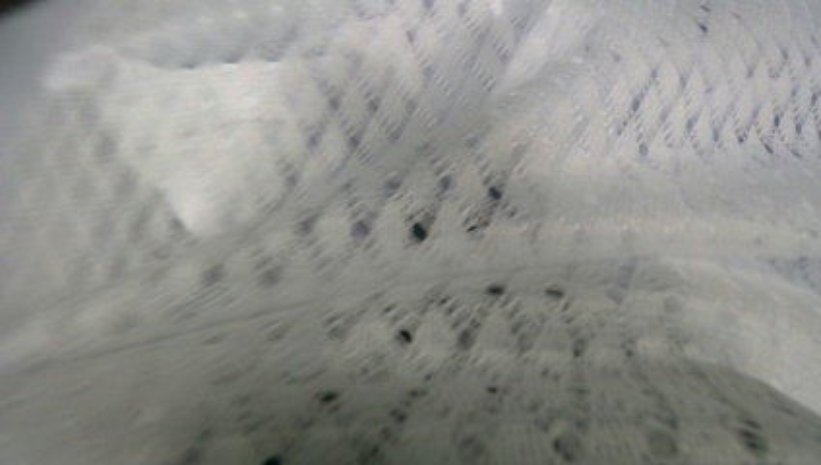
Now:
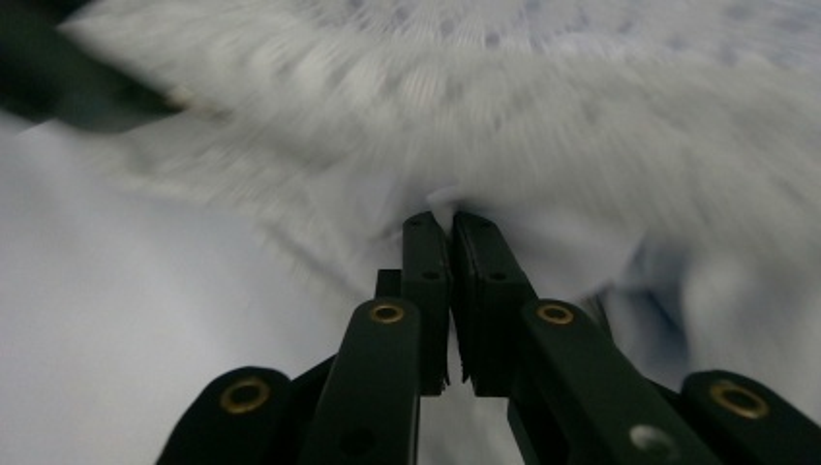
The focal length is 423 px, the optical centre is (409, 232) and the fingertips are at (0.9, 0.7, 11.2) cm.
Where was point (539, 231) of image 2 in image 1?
[357, 395]
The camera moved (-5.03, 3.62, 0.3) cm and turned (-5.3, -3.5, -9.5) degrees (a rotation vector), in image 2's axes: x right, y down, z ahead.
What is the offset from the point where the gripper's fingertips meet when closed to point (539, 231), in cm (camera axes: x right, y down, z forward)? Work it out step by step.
In image 1: (357, 395)
Lens distortion: small
With the camera's turn undone = (357, 395) rotated by (5.3, 3.5, 9.5) degrees = (362, 342)
Shift in x = 362 - 539 = -177 px
Pixels from centre = 362 - 409 = -47 px
Depth = (focal length × move right - pixels from centre × move ahead) / shift = (423 × (-5.03) - (-47) × 0.3) / (-177) = (-2127.69 - (-14.1)) / (-177) = -2113.59 / (-177) = 11.9 cm
Right of the camera = (x - centre x) × depth / focal length = (539 - 409) × 11.9 / 423 = 3.7 cm
Down from the camera = (y - centre y) × depth / focal length = (231 - 232) × 11.9 / 423 = 0.0 cm
Offset = (right, down, depth) - fingertips = (3.7, 0.0, 11.9) - (0.9, 0.7, 11.2) = (2.8, -0.7, 0.7) cm
Would closing now pinch that exact spot? maybe
